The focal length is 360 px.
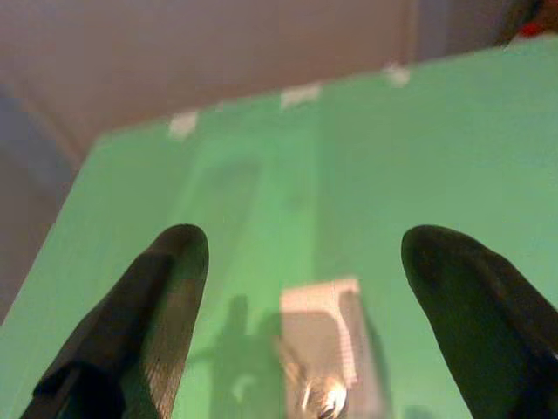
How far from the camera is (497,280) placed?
0.068 metres

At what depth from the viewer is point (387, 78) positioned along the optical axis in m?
0.381

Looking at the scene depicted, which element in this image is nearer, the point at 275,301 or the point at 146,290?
the point at 146,290

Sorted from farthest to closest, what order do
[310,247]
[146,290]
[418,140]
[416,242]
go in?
1. [418,140]
2. [310,247]
3. [416,242]
4. [146,290]

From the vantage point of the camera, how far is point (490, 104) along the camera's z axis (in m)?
0.322

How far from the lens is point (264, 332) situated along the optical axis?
0.724 ft

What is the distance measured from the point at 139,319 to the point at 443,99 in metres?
0.353

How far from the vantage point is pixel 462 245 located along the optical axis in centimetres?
8.1

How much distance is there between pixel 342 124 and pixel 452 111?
0.331 feet

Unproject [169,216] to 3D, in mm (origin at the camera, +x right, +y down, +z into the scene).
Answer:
(-97, 6, 310)

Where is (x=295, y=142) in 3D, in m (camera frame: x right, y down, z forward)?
(0.013, -0.063, 0.338)

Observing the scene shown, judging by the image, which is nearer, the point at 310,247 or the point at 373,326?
the point at 373,326

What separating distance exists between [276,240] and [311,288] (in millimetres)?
50

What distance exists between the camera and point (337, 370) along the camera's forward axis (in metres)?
0.195

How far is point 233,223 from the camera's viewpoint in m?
0.288

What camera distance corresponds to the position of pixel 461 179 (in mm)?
271

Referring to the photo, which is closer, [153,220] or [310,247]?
[310,247]

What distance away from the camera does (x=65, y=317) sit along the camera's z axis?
0.870 ft

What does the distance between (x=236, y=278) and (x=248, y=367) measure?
0.063 metres

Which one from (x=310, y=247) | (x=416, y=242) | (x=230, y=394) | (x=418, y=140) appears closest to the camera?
(x=416, y=242)

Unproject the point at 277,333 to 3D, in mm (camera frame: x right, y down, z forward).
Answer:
(-2, 76, 218)

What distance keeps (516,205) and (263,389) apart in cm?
20.7

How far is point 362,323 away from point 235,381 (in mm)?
81
